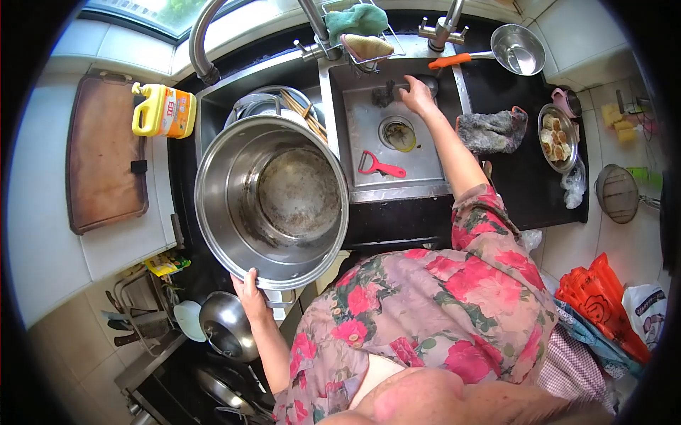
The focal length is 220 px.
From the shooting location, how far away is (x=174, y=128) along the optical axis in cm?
43.4

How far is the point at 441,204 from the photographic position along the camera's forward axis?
1.543 feet

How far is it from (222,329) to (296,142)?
0.664 meters

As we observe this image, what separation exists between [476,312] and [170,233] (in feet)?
2.502

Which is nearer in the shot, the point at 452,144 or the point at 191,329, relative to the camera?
the point at 452,144

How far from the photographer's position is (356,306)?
29.8cm

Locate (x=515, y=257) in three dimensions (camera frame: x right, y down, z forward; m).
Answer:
(0.187, 0.040, 0.181)

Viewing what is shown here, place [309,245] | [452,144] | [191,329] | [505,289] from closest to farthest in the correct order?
[505,289] → [452,144] → [309,245] → [191,329]

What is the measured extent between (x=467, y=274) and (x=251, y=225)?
0.467 metres

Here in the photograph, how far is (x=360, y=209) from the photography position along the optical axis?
502 millimetres

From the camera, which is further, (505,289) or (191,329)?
(191,329)

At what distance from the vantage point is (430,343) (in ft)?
0.523

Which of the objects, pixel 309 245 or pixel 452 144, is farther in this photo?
pixel 309 245

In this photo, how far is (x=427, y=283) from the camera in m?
0.228

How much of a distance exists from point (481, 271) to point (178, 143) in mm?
817

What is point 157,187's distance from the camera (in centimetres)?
47.5

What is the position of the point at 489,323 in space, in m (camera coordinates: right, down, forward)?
(0.132, 0.092, 0.148)

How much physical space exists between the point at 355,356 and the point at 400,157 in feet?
1.831

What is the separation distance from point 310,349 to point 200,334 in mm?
684

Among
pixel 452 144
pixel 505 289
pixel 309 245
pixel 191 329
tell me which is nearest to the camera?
pixel 505 289

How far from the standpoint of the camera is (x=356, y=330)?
265 mm

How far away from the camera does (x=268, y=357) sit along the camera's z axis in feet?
1.156

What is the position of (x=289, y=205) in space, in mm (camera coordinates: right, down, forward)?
(-130, -38, 516)
